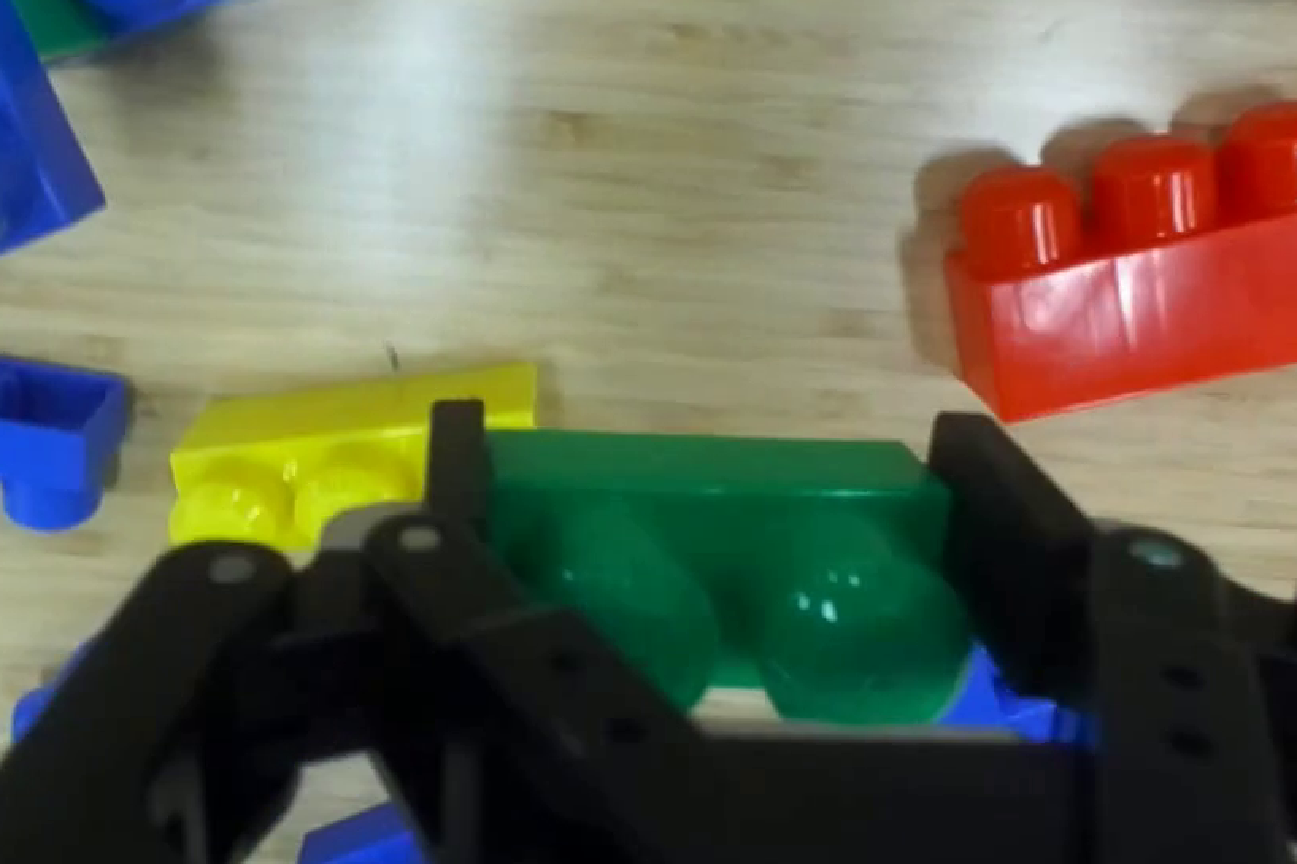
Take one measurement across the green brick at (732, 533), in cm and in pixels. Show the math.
Real span ≈ 3.2 cm
Edges: (727, 688), (736, 438)
Span in pixels = √((736 − 727)² + (688 − 438)²) = 250 px
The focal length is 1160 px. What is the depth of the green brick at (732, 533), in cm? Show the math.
Distance = focal length × real span ÷ span in pixels = 1160 × 3.2 ÷ 250 = 14.8 cm
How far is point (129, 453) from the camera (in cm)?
34.0
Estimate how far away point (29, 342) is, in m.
0.331
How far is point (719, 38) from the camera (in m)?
0.295
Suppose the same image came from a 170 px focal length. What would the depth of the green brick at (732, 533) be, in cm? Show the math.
Distance = focal length × real span ÷ span in pixels = 170 × 3.2 ÷ 250 = 2.2 cm
